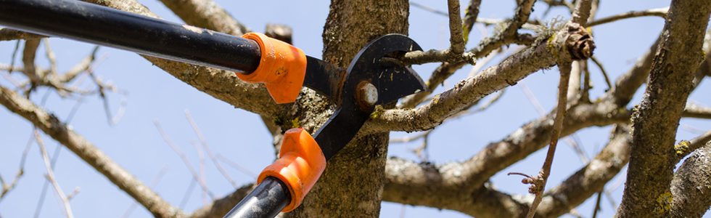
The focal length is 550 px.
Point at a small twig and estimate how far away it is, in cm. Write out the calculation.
Position in the image: (631, 14)
Edges: (588, 22), (668, 9)
Apparent span = √((668 - 588)² + (22 - 9)²) = 81 px
Actual span ≈ 11.3 cm
Distance = focal length · actual span / apparent span = 550 · 11.3 / 81 = 76.7 cm
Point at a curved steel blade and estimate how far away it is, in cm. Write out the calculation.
Position in the image: (373, 75)
Edges: (322, 150), (409, 38)
Apparent span = √((409 - 322)² + (150 - 38)²) = 142 px
Actual span ≈ 14.7 cm
Distance = focal length · actual span / apparent span = 550 · 14.7 / 142 = 56.9 cm
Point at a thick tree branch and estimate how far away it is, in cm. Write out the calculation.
Position in the image: (479, 84)
Edges: (368, 130), (585, 32)
Apparent span = √((585 - 368)² + (130 - 32)²) = 238 px
Actual span ≈ 20.2 cm
Distance = focal length · actual span / apparent span = 550 · 20.2 / 238 = 46.7 cm
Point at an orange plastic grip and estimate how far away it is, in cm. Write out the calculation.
Position in the image: (297, 165)
Edges: (287, 211), (303, 129)
Apparent span = √((303 - 287)² + (211 - 129)²) = 84 px
Actual span ≈ 7.8 cm
Distance = focal length · actual span / apparent span = 550 · 7.8 / 84 = 51.1 cm
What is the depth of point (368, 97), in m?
0.553
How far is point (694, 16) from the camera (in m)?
0.447
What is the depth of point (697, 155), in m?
0.545
